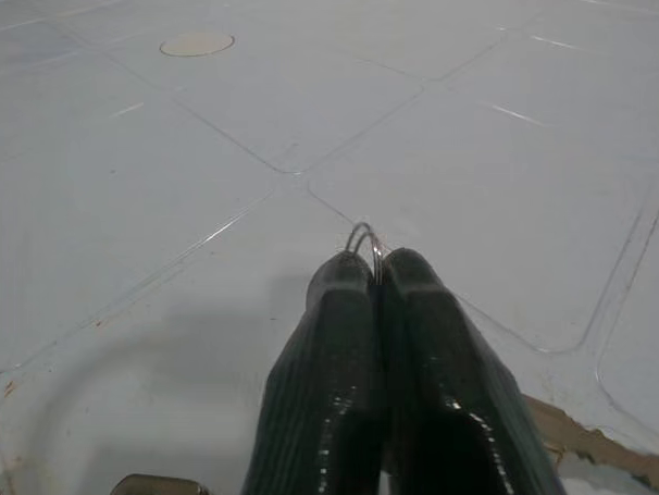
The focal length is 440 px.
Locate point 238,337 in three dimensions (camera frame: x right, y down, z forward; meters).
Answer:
(-0.024, 0.024, 0.115)

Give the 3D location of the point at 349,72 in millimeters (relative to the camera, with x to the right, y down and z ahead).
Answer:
(12, -101, 250)

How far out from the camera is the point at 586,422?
0.10 metres

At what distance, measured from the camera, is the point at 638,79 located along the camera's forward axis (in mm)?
225

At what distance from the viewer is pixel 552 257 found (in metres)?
0.13

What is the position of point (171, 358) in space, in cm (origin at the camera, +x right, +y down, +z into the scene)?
(-4.0, 2.8, 11.1)

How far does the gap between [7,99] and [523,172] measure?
269 mm

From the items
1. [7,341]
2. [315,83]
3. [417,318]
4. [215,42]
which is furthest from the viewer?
[215,42]

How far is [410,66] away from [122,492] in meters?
0.24

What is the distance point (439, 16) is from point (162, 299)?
30.9 cm

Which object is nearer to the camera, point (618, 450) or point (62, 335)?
point (618, 450)

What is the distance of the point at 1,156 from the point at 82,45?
15.9cm

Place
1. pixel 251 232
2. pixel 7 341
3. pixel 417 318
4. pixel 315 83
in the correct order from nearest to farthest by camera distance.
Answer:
pixel 417 318, pixel 7 341, pixel 251 232, pixel 315 83

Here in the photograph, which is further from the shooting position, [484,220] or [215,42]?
[215,42]

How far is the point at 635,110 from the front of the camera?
0.655ft

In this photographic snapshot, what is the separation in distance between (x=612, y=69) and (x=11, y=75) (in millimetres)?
355

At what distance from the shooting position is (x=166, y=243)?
5.66 inches

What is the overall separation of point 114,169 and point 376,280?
0.438 ft

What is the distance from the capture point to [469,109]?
208mm

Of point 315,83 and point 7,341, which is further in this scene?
point 315,83

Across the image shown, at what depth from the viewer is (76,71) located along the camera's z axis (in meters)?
0.27

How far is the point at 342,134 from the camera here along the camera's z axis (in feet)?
0.64

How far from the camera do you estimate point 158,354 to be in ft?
0.37
